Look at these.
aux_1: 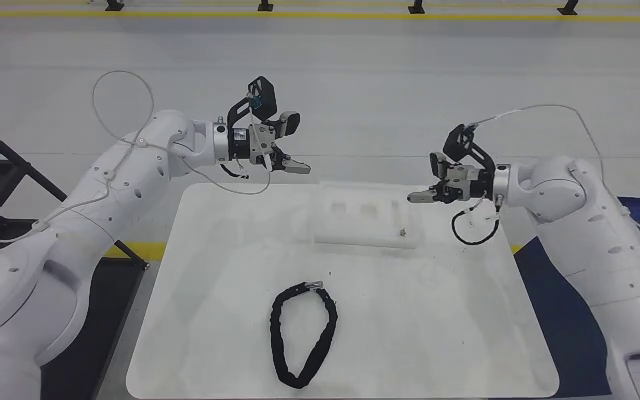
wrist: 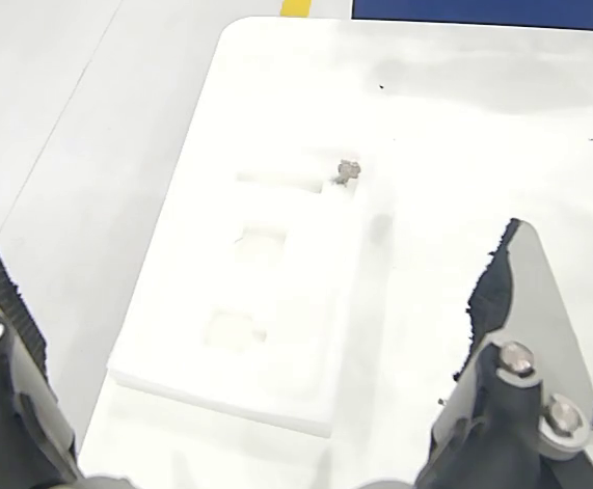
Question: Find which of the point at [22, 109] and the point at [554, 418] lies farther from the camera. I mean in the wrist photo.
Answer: point at [22, 109]

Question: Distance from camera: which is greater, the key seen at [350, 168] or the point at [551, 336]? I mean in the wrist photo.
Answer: key seen at [350, 168]

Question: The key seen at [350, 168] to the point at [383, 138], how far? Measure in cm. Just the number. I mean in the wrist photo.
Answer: 9.7

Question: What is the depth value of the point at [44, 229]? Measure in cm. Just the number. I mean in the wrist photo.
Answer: 125.8

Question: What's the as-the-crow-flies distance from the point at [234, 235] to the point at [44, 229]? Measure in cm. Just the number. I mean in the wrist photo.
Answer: 95.9

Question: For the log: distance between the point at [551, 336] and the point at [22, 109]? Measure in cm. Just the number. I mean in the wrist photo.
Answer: 171.9

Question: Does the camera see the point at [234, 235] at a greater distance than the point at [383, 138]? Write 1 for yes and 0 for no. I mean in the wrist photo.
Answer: 0

